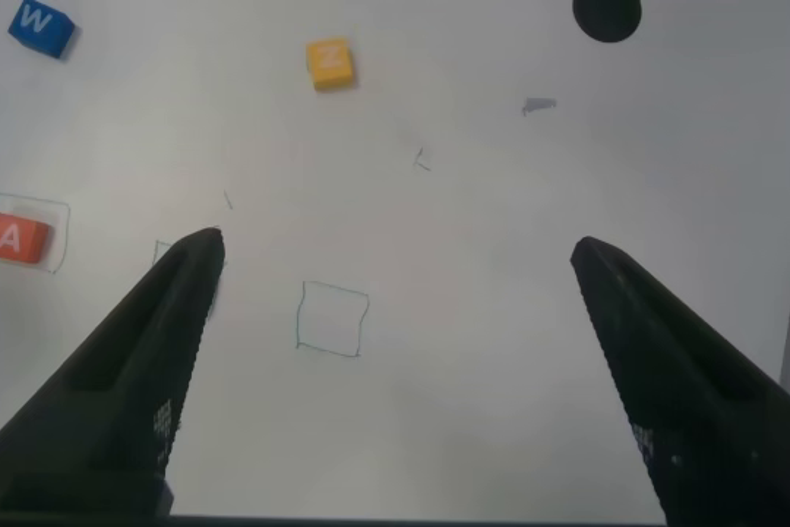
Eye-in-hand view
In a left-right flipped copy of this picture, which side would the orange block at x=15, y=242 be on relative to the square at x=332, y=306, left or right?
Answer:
right
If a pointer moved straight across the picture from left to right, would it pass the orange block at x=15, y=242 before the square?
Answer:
yes
